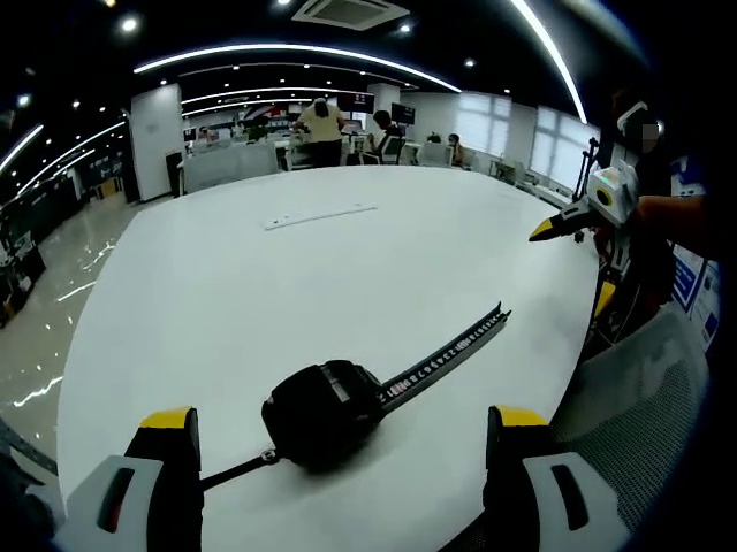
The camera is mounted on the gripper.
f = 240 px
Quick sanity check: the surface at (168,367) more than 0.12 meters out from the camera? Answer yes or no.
Yes.
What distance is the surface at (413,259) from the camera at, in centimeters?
41.5
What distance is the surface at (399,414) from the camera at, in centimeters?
20.6
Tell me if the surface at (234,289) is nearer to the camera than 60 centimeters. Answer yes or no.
Yes.
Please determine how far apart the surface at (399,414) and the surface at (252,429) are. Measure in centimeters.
13.6
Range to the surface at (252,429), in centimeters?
18.4
